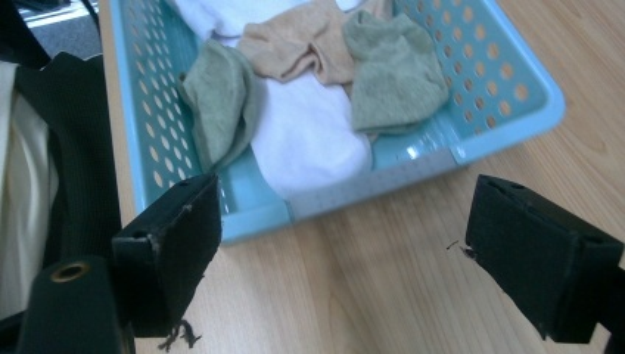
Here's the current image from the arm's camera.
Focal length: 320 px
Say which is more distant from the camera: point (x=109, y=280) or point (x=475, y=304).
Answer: Point (x=475, y=304)
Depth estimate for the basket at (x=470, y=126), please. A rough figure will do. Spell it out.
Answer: Twenty-two centimetres
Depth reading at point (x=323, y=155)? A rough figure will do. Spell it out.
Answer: Twenty-one centimetres
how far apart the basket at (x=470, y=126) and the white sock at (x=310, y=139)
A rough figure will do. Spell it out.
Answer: Eleven centimetres
